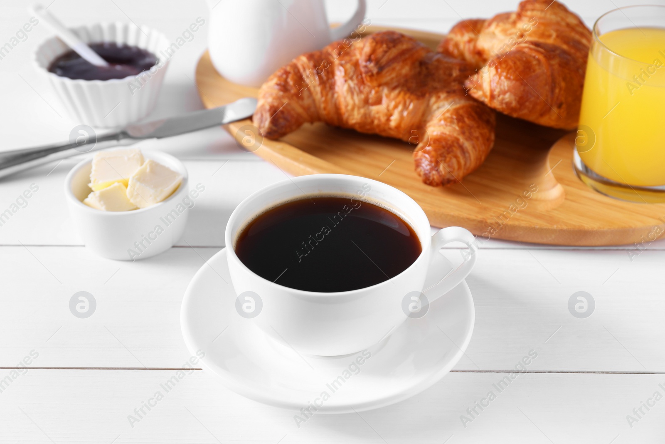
Operator: I'm trying to figure out if the white saucer or the butter bowl seen at <131, 223> is closer to the camera. Which?
Robot: The white saucer
Operator: How far are the white coffee cup seen at <352, 306> and the jam bowl seen at <108, 91> from each other? A rough figure will do. Spell it out.
Robot: Twenty-eight centimetres
Operator: Pick the nearer of the white coffee cup seen at <352, 306> and the jam bowl seen at <108, 91>.
Robot: The white coffee cup
Operator: Depth to the butter pat seen at <152, 184>, please. A rough figure will do. Spell it out.
Robot: Fifty-five centimetres
Operator: Can you tell if the spot at <328, 313> is more than 26 centimetres away from the camera? Answer yes or no.
Robot: Yes
